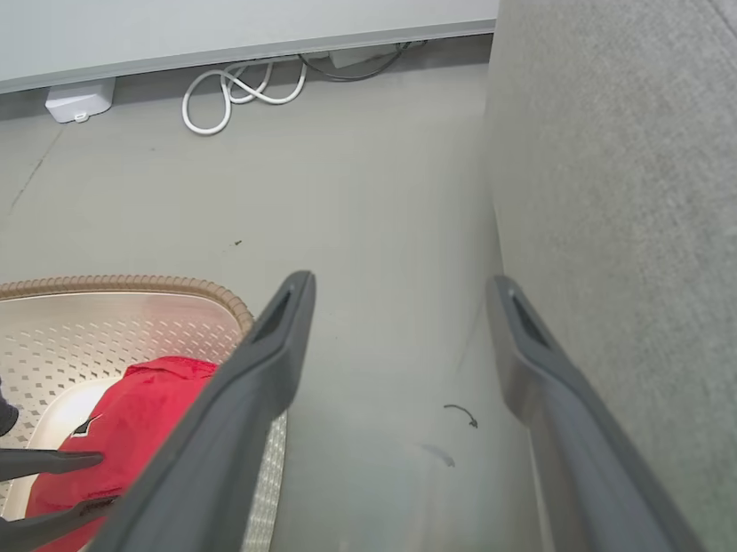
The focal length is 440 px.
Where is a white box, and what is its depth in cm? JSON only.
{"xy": [80, 100], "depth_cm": 67.4}
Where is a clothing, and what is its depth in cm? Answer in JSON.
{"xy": [132, 410], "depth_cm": 30.5}
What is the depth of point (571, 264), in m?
0.184
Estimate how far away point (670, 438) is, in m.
0.116
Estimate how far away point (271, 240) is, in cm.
52.0
